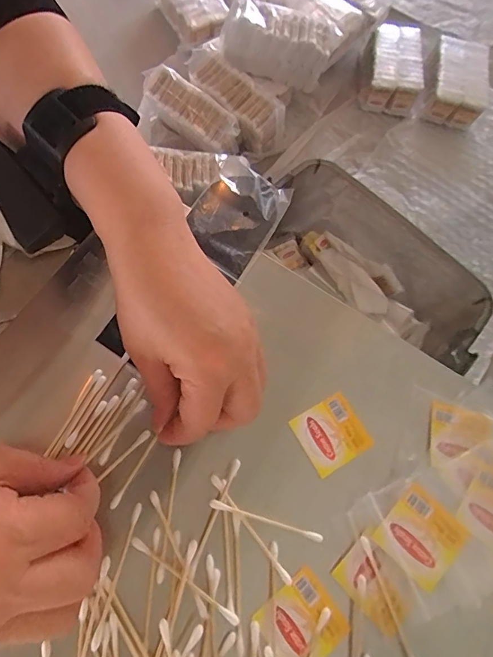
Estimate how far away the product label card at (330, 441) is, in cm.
27.8
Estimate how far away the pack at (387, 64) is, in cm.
97.4
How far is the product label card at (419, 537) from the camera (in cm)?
24.9
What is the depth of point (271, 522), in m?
0.249
